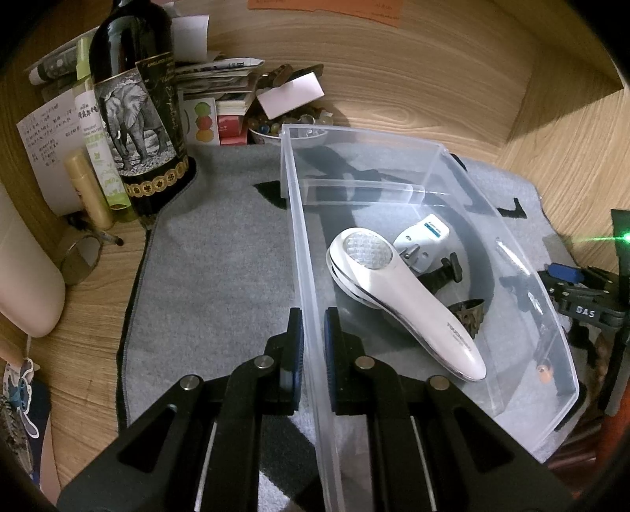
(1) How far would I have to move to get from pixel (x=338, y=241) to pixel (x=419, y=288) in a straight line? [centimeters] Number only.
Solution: 6.1
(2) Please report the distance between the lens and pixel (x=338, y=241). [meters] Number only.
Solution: 0.156
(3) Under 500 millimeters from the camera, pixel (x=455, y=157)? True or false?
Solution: true
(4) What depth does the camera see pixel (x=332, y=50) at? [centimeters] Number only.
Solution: 24.2
